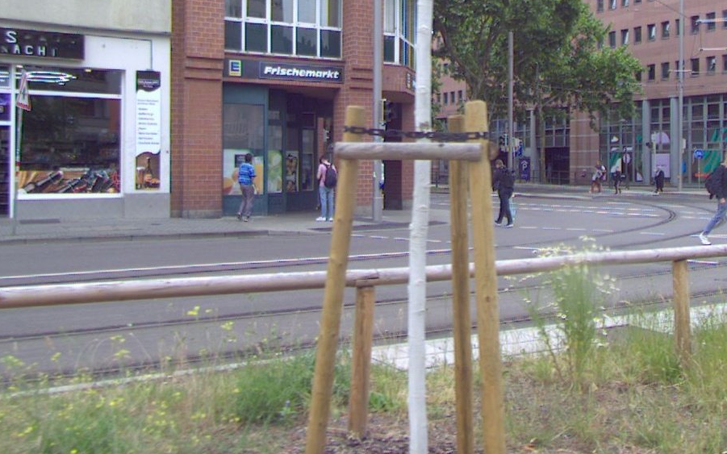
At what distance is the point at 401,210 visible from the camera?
305 centimetres

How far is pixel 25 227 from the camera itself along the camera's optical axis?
15.9m

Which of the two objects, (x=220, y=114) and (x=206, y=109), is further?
(x=220, y=114)

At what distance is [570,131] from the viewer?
7145 cm

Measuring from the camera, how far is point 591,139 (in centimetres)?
6926

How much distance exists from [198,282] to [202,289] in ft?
1.61

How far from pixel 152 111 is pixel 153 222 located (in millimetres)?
3634

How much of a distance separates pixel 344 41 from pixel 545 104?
44.4 metres

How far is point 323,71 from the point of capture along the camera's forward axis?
72.9 feet

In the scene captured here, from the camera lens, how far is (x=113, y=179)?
19.4 metres

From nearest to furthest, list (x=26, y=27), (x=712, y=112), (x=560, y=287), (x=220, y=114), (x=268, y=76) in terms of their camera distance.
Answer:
(x=560, y=287) → (x=26, y=27) → (x=268, y=76) → (x=220, y=114) → (x=712, y=112)

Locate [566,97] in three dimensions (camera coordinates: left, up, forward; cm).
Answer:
(-1566, 962, 6043)

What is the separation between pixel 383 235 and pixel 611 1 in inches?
2265

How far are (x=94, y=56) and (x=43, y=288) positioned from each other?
1091cm

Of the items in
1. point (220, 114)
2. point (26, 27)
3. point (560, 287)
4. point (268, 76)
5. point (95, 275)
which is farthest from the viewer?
point (220, 114)

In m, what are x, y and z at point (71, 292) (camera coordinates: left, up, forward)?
(3.27, -0.69, 9.03)

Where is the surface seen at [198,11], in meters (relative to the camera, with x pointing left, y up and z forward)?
(4.20, 5.26, 19.90)

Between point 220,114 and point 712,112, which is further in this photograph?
point 712,112

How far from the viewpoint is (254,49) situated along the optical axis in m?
21.2

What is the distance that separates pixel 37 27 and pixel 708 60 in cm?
5437

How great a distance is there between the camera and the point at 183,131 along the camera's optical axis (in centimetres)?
2022

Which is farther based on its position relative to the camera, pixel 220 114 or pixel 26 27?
pixel 220 114

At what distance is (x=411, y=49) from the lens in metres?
3.04
